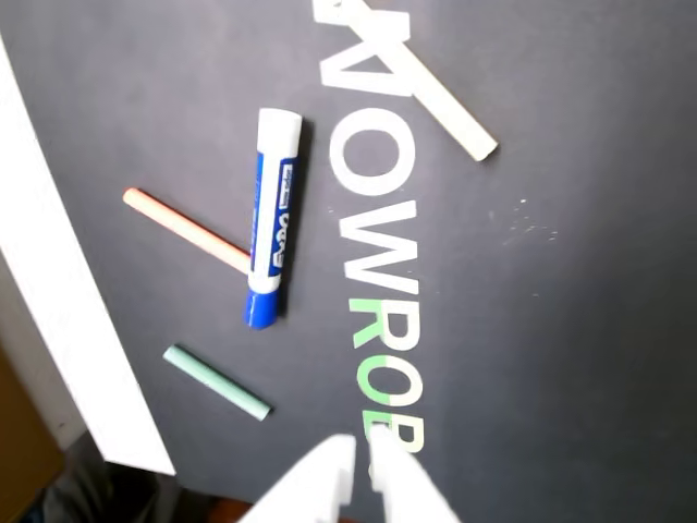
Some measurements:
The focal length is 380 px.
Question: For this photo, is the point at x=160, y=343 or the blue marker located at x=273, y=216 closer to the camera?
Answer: The blue marker located at x=273, y=216.

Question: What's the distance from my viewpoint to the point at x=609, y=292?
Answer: 6.8 inches.

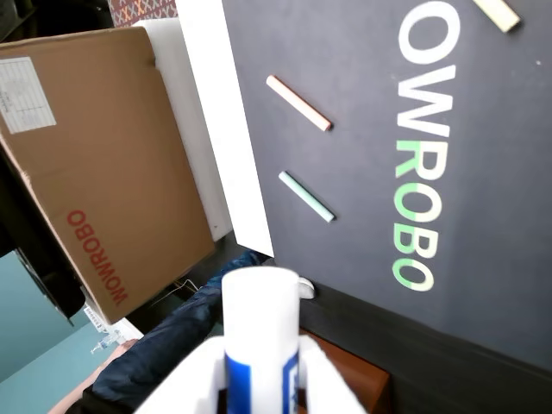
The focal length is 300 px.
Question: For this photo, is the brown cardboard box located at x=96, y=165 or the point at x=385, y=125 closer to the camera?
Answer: The point at x=385, y=125.

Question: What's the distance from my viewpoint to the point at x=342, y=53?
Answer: 9.8 inches.

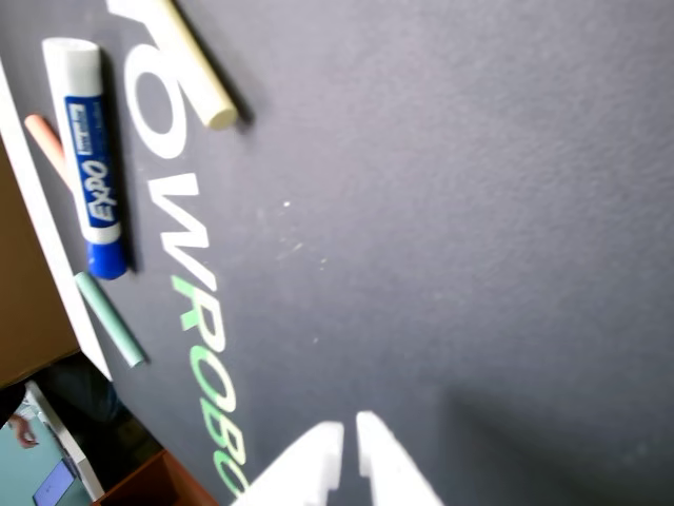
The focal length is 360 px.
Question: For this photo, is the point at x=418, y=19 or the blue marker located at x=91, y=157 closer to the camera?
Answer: The point at x=418, y=19.

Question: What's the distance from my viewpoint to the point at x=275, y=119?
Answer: 3.9 inches.

